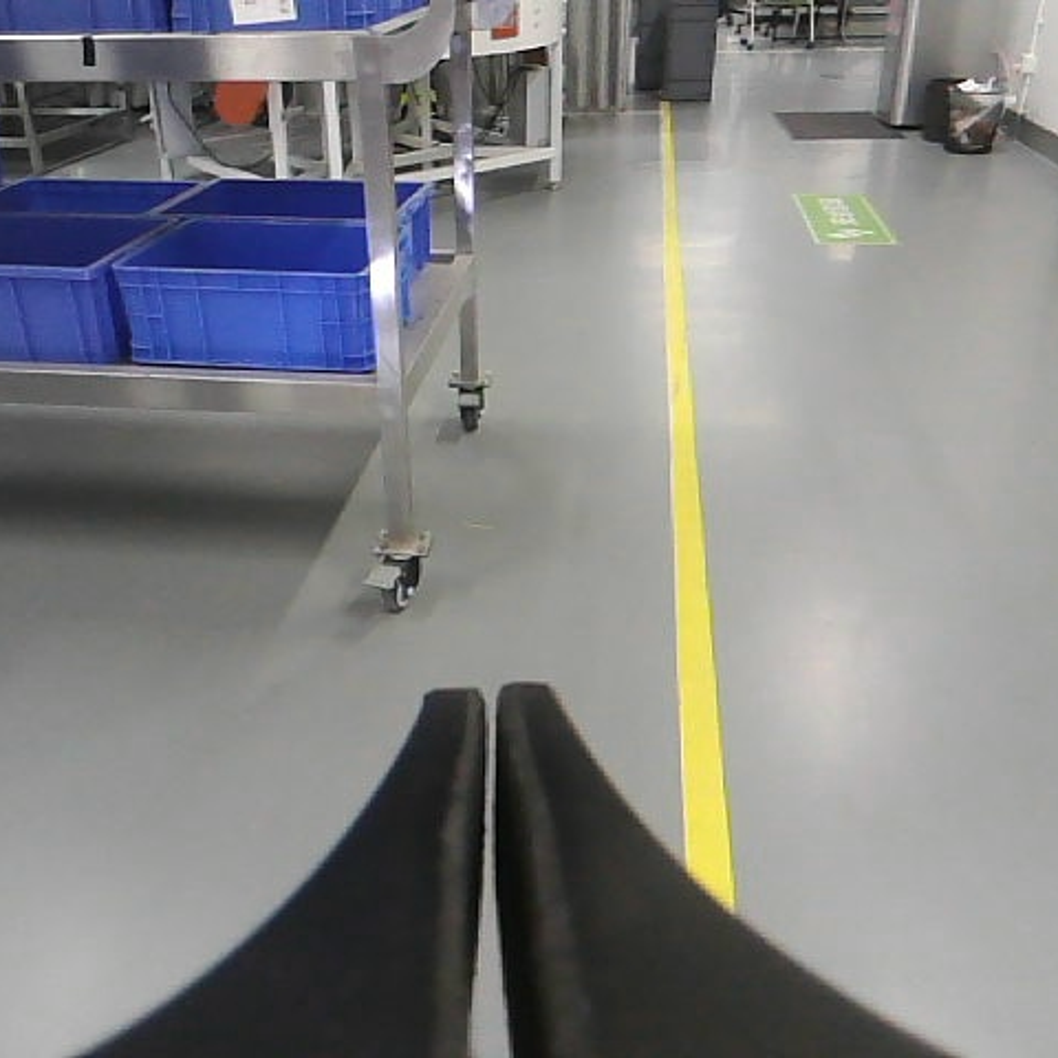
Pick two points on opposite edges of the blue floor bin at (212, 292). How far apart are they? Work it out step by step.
Real span ≈ 40.4 cm
Opposite edges: (121, 288), (370, 300)
Span in pixels = √((370 − 121)² + (300 − 288)²) = 249 px
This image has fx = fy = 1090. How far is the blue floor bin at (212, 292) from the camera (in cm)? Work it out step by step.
Distance from the camera = focal length × real span / span in pixels = 1090 × 40.4 / 249 = 176.9 cm
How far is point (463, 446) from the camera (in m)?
2.364
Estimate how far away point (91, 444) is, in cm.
242.1
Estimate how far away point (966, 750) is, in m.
1.462
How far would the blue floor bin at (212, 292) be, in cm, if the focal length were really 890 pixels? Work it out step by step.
Distance from the camera = focal length × real span / span in pixels = 890 × 40.4 / 249 = 144.4 cm
